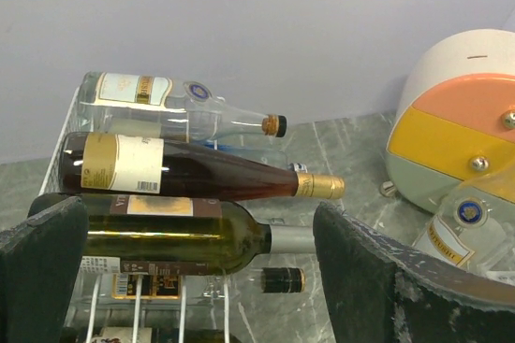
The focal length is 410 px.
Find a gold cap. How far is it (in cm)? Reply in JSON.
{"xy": [317, 186], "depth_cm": 47.6}
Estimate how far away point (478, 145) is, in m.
0.530
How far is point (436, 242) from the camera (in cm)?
51.1
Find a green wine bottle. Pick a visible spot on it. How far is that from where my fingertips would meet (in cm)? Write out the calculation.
Where the fingertips would meet: at (199, 208), depth ≈ 14.9 cm
Green wine bottle: at (174, 236), depth ≈ 36.5 cm
Ahead = object depth - fingertip depth = 36.5 - 14.9 = 21.6 cm
Right of the fingertips ≈ -3.1 cm
Down from the fingertips ≈ 5.2 cm
Straight-line distance = sqrt(ahead^2 + right^2 + down^2) = sqrt(21.6^2 + (-3.1)^2 + 5.2^2) = 22.4 cm
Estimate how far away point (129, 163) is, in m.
0.419
